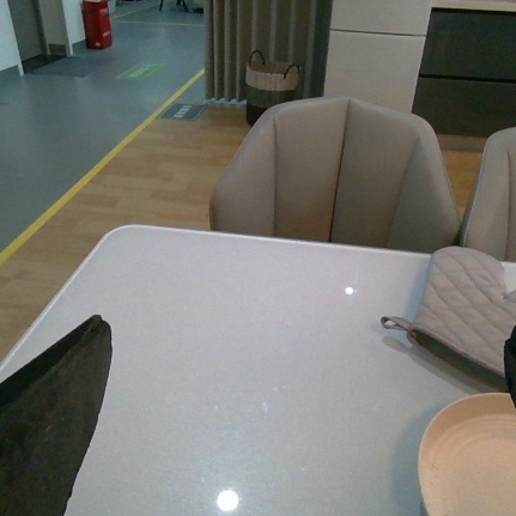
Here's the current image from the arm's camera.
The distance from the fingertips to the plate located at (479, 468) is 44.1 centimeters.
